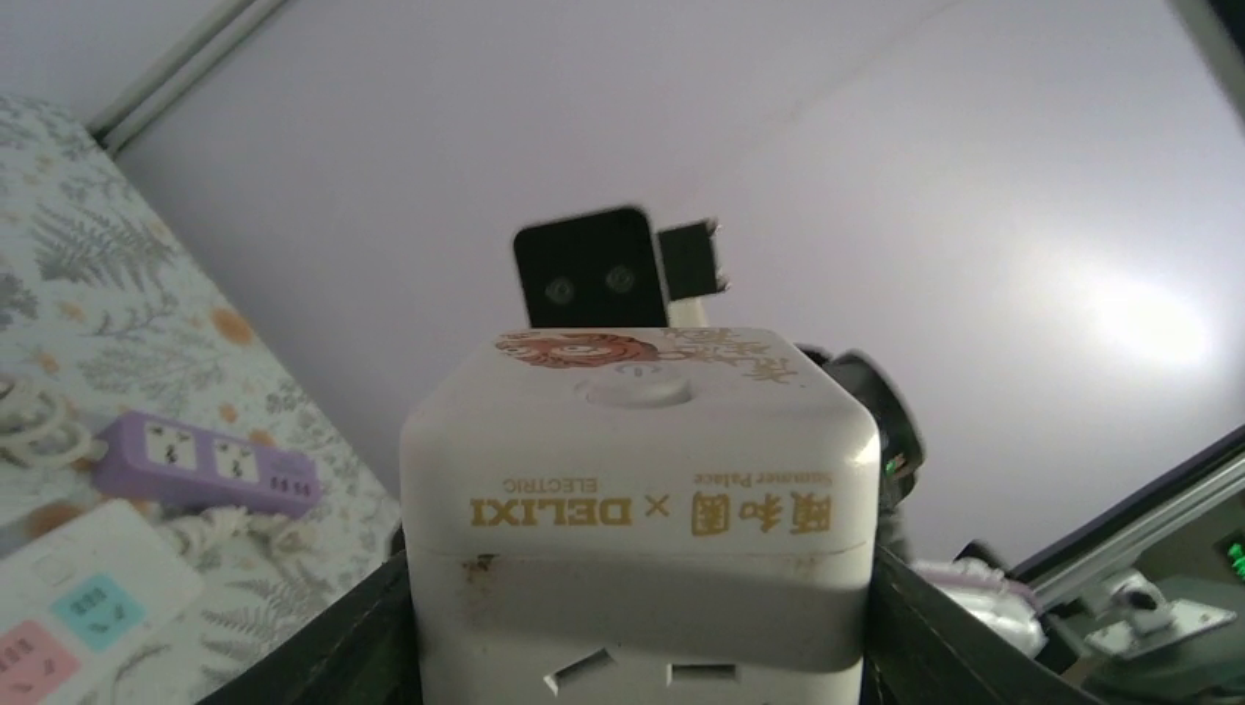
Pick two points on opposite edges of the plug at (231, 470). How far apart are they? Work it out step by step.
Actual size ≈ 15.8 cm
Endpoints: (108, 450), (320, 486)
Size in the image = √((320 − 108)² + (486 − 450)²) = 215 px
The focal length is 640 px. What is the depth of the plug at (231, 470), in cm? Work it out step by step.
Distance from the camera = focal length × actual size ÷ size in the image = 640 × 15.8 ÷ 215 = 47.0 cm
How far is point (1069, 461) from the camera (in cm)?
69.6
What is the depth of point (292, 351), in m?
0.710
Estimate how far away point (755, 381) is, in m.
0.082
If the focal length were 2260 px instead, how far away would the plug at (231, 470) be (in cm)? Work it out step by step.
Distance from the camera = focal length × actual size ÷ size in the image = 2260 × 15.8 ÷ 215 = 166.1 cm
